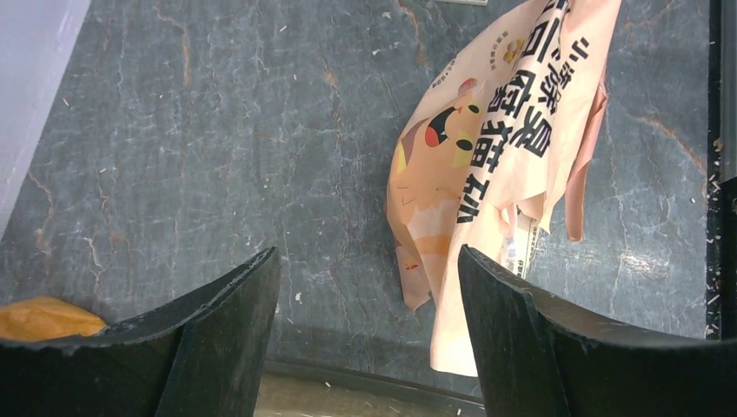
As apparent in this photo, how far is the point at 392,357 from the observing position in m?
0.34

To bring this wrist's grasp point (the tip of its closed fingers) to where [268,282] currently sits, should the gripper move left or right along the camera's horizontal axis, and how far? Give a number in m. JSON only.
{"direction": "left", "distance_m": 0.036}

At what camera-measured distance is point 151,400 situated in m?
0.06

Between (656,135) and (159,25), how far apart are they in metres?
0.56

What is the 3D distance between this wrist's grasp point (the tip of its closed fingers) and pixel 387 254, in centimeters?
21.0

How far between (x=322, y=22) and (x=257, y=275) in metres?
0.38

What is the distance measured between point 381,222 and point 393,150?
7.4 cm

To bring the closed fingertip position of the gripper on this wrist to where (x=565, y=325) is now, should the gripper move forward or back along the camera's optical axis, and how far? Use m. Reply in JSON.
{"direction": "back", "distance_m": 0.073}

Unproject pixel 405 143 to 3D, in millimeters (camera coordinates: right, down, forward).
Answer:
(25, -52, 299)

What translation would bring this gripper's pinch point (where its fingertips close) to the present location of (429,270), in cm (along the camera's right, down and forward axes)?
(3.7, 2.1, 9.3)

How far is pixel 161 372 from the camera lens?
0.213ft

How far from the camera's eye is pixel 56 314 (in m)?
0.35

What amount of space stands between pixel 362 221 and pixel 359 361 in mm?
130

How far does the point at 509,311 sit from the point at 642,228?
0.32 metres

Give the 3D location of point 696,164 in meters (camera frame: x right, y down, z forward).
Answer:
(0.294, -0.041, 0.340)

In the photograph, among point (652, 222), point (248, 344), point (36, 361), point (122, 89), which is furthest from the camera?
point (122, 89)

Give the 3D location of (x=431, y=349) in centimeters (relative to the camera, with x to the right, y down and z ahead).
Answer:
(3.2, 7.9, 21.2)

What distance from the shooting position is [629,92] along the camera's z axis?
0.36 m

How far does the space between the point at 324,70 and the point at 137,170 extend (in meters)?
0.23

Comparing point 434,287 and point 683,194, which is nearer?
point 434,287

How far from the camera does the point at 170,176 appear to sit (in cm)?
40.5

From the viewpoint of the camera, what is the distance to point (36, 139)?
43.7 cm

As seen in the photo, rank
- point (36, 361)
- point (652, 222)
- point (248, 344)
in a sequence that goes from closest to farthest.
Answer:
point (36, 361) → point (248, 344) → point (652, 222)

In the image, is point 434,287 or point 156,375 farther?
point 434,287

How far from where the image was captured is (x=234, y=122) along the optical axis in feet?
1.34

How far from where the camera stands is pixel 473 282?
5.06 inches

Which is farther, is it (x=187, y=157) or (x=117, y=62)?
(x=117, y=62)
